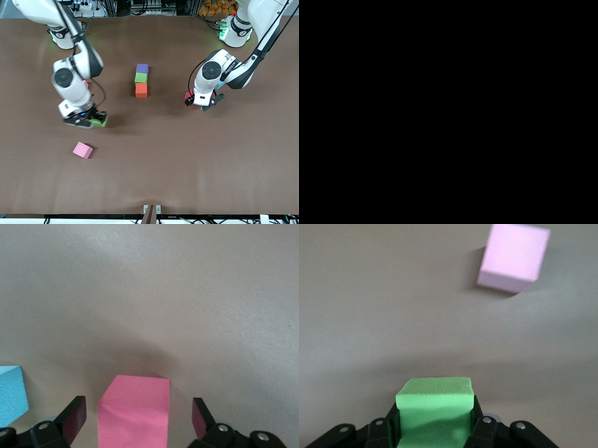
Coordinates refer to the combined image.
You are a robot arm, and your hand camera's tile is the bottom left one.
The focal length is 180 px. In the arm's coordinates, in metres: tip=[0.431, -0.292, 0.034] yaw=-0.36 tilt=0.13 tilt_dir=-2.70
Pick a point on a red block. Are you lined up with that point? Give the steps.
Red block: at (135, 410)
Going straight down, the gripper lands at: (139, 406)
Error right in the picture ≈ -0.001 m
Error up in the picture ≈ 0.007 m, ignoring height (the point only appears below the landing spot because of the viewpoint)
Picture right, in the arm's axes = (cos(yaw), sin(yaw)) = (cos(-0.36), sin(-0.36)) = (0.936, -0.352)
Picture up, in the arm's axes = (-sin(yaw), cos(yaw)) = (0.352, 0.936)
Move = error right * picture right + error up * picture up = -0.001 * (0.936, -0.352) + 0.007 * (0.352, 0.936) = (0.002, 0.007) m
Goal = tip + move = (0.431, -0.292) + (0.002, 0.007) = (0.433, -0.285) m
Length of the move = sqrt(0.002^2 + 0.007^2) = 0.007 m
Lined up (within 0.02 m)? 0.007 < 0.02, so yes
